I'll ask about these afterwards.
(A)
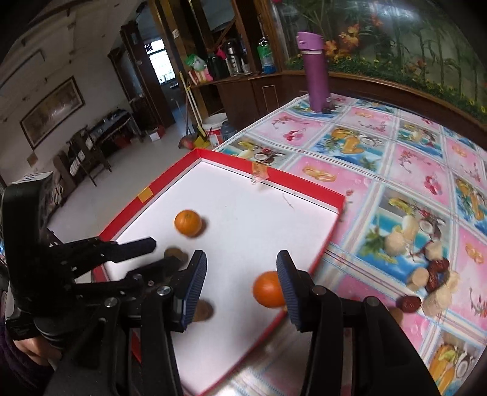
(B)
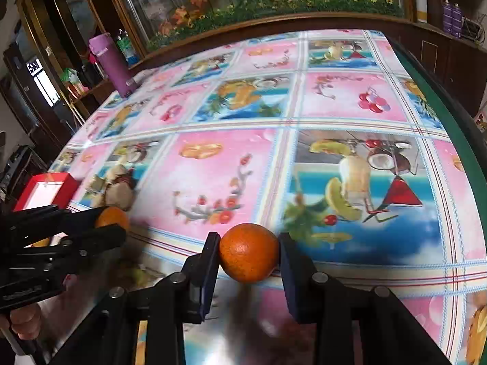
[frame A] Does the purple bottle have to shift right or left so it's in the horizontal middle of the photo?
left
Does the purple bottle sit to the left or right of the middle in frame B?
left
